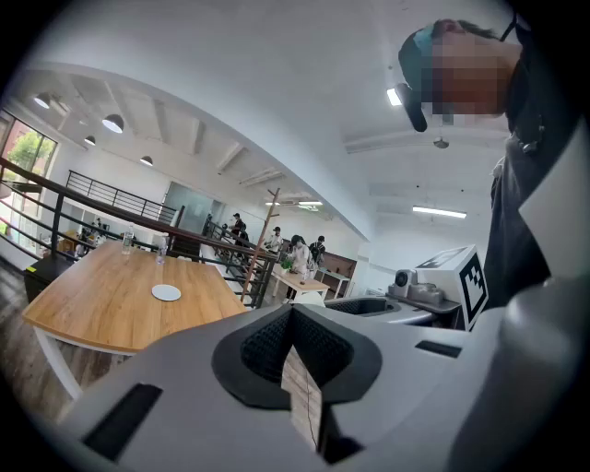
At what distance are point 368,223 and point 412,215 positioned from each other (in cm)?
144.7

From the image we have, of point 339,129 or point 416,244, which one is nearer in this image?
point 339,129

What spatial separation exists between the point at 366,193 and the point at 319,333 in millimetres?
3805

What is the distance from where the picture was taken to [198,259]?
4.022 ft

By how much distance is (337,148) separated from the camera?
2.226 m

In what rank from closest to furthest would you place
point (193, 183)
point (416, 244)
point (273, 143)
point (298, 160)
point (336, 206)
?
point (273, 143), point (298, 160), point (336, 206), point (416, 244), point (193, 183)

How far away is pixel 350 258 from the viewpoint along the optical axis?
4.170m

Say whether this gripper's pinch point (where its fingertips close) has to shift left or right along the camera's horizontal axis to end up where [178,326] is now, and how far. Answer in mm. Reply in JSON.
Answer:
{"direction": "left", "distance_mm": 449}

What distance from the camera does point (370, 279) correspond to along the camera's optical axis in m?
3.653

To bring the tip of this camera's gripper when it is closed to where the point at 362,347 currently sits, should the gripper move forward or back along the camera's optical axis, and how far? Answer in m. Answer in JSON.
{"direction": "back", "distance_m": 0.061}

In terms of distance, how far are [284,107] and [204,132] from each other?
3.501m

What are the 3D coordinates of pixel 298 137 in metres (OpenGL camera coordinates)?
(0.067, 1.353, -1.675)

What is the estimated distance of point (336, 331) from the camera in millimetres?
64

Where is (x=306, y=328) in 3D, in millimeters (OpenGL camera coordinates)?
(9, -63, -84)

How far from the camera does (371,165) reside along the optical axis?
246.2 cm

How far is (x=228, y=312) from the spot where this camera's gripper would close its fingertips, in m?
0.716

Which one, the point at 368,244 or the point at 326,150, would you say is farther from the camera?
the point at 368,244

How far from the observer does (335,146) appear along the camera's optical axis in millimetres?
2168

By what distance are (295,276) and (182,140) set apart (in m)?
5.708

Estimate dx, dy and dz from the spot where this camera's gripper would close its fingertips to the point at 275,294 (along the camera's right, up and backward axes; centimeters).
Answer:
(-38.6, -116.6, -264.7)

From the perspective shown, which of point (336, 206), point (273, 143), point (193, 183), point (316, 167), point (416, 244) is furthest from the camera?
point (193, 183)

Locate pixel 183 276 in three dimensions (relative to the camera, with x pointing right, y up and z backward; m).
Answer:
(-0.737, -0.270, -0.777)

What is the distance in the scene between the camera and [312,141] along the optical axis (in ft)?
6.075

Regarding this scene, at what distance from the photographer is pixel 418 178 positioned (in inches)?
84.62

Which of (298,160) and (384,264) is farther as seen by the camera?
(384,264)

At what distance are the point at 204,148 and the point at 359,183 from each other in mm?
5311

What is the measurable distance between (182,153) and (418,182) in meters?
7.483
